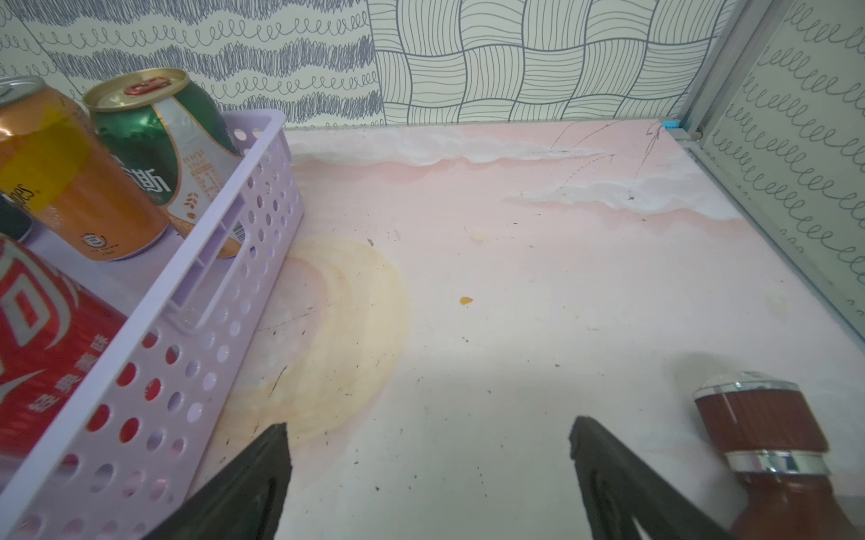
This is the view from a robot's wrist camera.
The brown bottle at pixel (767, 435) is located 0.15 m from the end effector's fingertips.
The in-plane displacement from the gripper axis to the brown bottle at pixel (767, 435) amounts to 0.14 m right and 0.03 m down.
